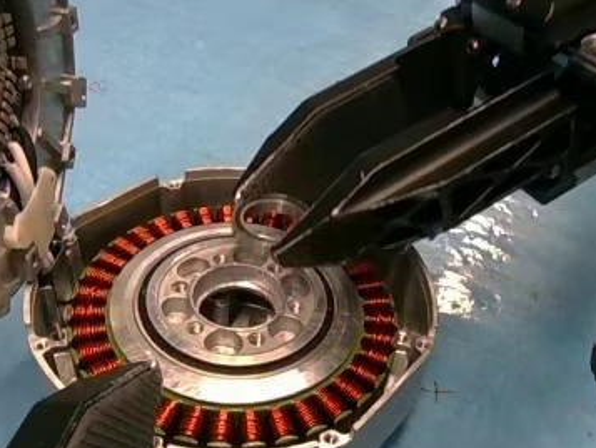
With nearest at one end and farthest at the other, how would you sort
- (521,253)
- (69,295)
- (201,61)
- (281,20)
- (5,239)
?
(5,239), (69,295), (521,253), (201,61), (281,20)

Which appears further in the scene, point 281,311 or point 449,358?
point 449,358

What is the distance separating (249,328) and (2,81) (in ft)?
0.25

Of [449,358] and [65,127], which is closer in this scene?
[65,127]

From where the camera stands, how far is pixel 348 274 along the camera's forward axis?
166 millimetres

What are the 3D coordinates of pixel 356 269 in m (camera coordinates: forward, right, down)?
(0.168, 0.015, 0.012)

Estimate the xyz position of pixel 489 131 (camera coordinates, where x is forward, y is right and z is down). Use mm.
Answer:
(141, 41, -19)

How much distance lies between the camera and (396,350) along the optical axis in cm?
15.2

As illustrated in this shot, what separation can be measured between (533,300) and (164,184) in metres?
0.12

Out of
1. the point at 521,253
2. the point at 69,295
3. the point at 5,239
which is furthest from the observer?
the point at 521,253

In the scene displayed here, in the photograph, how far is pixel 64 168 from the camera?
0.16m

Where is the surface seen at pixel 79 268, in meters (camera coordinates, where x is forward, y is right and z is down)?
(0.166, -0.055, 0.012)

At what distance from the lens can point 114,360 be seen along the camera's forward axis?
5.55 inches

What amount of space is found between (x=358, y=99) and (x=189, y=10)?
206 mm

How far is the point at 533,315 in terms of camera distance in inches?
8.27

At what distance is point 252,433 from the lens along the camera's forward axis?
12.9cm

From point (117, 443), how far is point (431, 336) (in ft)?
0.28

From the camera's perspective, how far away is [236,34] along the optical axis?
338 millimetres

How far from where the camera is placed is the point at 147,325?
148 mm

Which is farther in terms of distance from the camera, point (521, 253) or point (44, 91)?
point (521, 253)

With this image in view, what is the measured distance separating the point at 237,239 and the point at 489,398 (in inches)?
3.32

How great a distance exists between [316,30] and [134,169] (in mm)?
155

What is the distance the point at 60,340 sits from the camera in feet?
0.47
